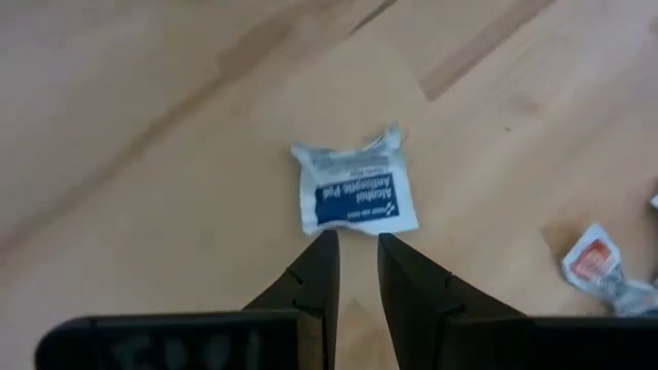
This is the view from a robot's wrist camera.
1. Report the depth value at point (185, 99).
121 mm
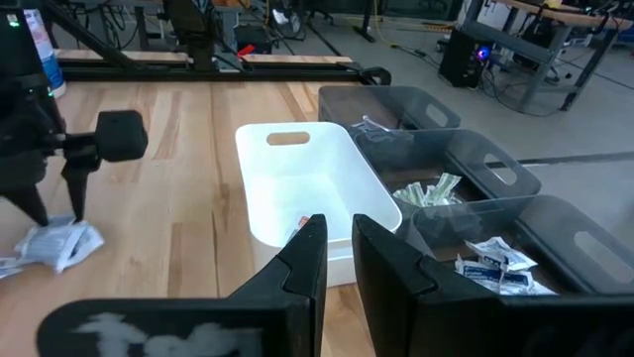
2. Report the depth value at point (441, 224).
327 mm
